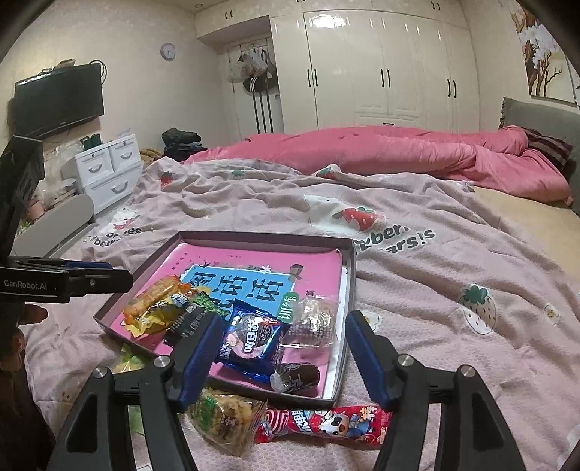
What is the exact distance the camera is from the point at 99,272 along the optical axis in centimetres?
12.4

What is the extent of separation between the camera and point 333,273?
288 mm

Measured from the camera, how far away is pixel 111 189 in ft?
3.783

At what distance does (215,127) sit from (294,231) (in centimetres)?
297.9

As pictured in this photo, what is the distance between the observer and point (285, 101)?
7.601 ft

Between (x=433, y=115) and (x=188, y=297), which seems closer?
(x=188, y=297)

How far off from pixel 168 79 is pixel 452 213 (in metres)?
2.717

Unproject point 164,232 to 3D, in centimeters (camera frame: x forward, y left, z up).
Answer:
(43.0, 26.0, 1.1)

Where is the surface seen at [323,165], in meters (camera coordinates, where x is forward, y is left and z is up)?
(0.670, -0.101, 0.212)

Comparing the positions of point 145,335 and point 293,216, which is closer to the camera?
point 145,335

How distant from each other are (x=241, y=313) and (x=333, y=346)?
9.5 cm

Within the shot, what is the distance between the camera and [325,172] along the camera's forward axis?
559mm

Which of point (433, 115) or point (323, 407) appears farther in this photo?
point (433, 115)

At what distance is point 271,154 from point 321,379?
0.667 metres

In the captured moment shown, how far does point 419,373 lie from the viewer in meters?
0.061

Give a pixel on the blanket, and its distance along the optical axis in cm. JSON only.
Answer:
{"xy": [457, 330], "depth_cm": 18.7}

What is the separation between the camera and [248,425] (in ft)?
0.394

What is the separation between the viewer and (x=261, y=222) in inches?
17.33

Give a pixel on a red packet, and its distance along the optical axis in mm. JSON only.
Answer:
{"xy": [325, 421], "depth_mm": 119}
